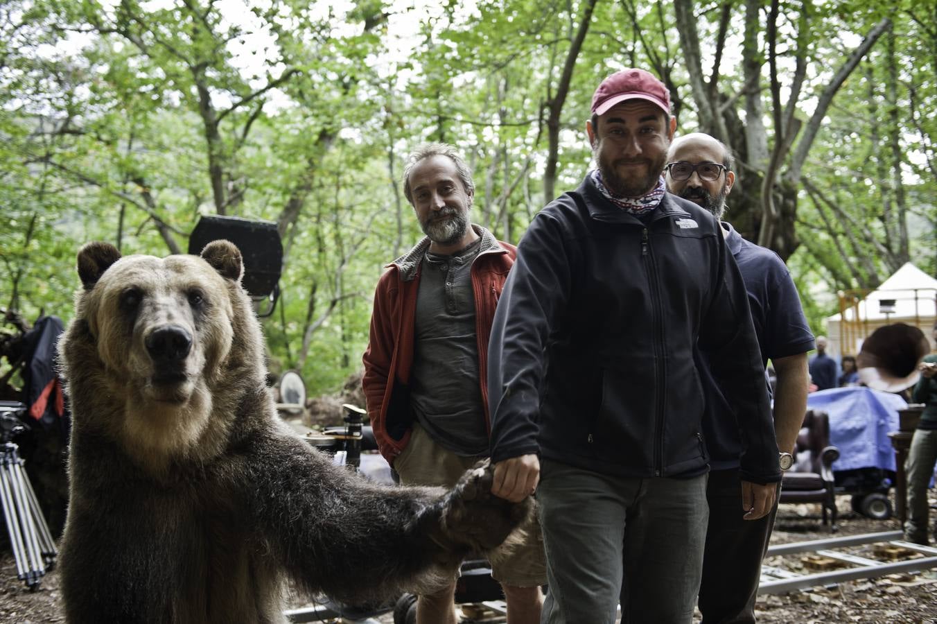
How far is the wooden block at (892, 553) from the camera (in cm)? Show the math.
Edge pixels: (873, 554), (914, 551)
Actual span ≈ 36.4 cm
Apparent span = sqrt((914 - 873)^2 + (554 - 551)^2) = 41 px
Focal length ≈ 780 px
Distance = focal length * actual span / apparent span = 780 * 36.4 / 41 = 692.5 cm
